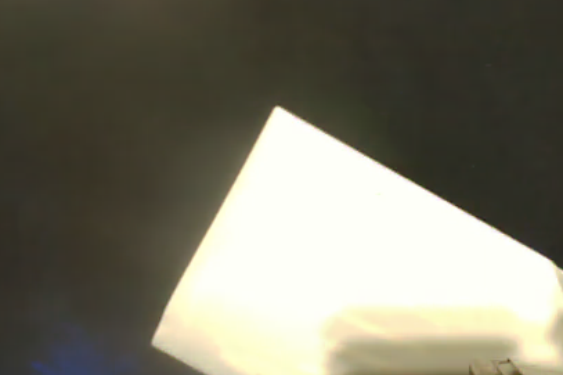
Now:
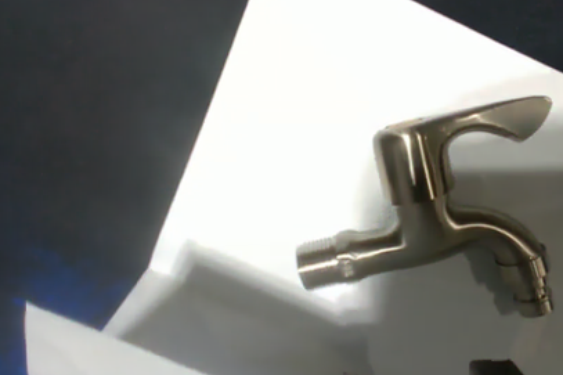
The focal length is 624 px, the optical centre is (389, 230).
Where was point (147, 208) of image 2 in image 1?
[160, 295]
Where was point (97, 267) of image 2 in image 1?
[109, 341]
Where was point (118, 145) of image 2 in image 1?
[146, 245]
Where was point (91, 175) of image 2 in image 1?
[121, 266]
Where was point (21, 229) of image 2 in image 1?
[53, 304]
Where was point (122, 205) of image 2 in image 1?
[140, 292]
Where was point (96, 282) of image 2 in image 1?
[105, 354]
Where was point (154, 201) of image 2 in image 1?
[166, 290]
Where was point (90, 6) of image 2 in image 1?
[146, 144]
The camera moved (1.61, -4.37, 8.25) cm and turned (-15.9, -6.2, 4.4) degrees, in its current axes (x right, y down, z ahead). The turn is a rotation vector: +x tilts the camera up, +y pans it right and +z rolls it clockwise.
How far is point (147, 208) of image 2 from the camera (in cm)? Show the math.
In image 1: (160, 295)
Lens distortion: small
With the camera's turn undone = (160, 295) rotated by (15.9, 6.2, -4.4) degrees = (232, 136)
Parallax in x = 232 - 147 = 85 px
Pixels from centre = 232 - 389 = -157 px
Depth = (focal length * move right - pixels from centre * move ahead) / parallax = (624 * 1.61 - (-157) * 8.25) / 85 = (1004.64 - (-1295.25)) / 85 = 2299.89 / 85 = 27.1 cm
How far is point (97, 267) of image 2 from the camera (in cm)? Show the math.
In image 1: (109, 341)
Lens distortion: small
With the camera's turn undone = (109, 341) rotated by (15.9, 6.2, -4.4) degrees = (192, 183)
Parallax in x = 192 - 97 = 95 px
Pixels from centre = 192 - 389 = -197 px
Depth = (focal length * move right - pixels from centre * move ahead) / parallax = (624 * 1.61 - (-197) * 8.25) / 95 = (1004.64 - (-1625.25)) / 95 = 2629.89 / 95 = 27.7 cm
